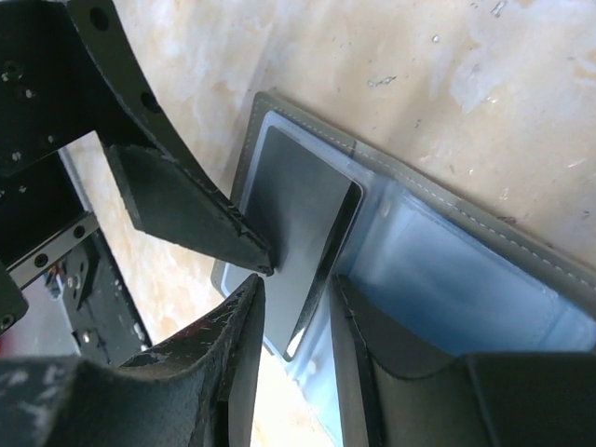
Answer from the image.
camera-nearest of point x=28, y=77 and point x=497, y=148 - point x=497, y=148
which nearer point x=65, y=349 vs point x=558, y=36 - point x=558, y=36
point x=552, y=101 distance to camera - 101 mm
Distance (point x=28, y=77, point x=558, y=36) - 165 mm
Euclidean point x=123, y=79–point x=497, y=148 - 133 mm
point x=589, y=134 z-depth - 96 mm
